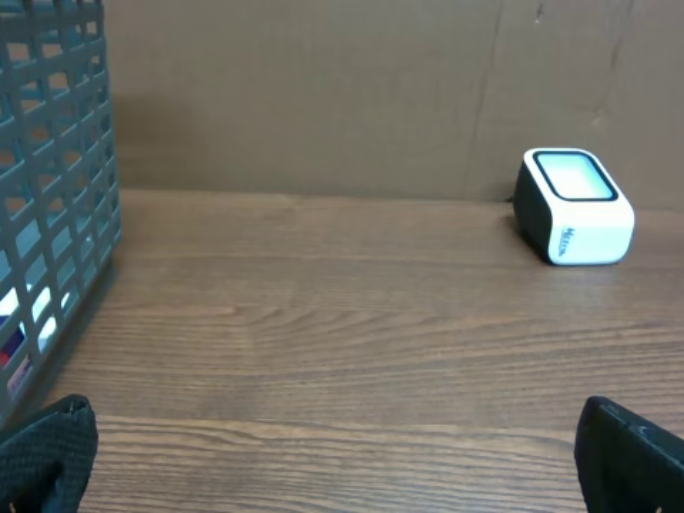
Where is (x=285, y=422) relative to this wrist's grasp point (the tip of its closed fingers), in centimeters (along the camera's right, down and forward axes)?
(-3.3, 7.4, 20.3)

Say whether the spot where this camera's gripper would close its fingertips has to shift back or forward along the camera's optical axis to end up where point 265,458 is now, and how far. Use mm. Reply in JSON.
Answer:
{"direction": "forward", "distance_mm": 179}

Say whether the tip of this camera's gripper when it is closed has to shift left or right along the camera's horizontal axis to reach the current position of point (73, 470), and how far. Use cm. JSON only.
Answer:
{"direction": "left", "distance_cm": 4.9}

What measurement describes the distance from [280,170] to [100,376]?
363 millimetres

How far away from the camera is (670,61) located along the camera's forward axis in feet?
1.776

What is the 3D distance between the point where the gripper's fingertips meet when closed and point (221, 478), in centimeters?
20.2

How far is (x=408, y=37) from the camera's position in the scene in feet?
1.738

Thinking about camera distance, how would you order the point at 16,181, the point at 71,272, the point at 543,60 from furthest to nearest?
the point at 543,60
the point at 71,272
the point at 16,181

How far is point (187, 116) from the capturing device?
57.5 cm

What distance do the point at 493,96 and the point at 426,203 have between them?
5.94 inches

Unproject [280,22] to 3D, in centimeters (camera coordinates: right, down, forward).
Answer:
(-7.1, -26.5, 52.1)

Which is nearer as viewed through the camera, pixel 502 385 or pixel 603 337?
pixel 502 385

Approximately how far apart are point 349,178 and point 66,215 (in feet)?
1.261

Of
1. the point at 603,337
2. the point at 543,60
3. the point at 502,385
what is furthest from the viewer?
the point at 543,60

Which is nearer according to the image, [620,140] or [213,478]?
[213,478]

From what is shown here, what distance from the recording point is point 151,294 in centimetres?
41.2

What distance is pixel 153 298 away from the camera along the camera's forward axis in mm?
405

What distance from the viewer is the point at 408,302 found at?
416mm

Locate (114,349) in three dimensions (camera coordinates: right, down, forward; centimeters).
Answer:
(-17.4, 7.1, 34.7)

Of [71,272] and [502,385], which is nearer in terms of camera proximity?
[71,272]

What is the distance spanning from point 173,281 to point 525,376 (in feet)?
1.024

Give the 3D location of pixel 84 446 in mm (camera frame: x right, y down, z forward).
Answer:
(-52, 39, 92)

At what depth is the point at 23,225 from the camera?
0.781 feet

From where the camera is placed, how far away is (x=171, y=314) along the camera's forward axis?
38.7 centimetres

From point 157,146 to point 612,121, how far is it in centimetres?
57.4

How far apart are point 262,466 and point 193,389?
0.081 m

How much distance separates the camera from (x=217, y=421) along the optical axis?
11.66 inches
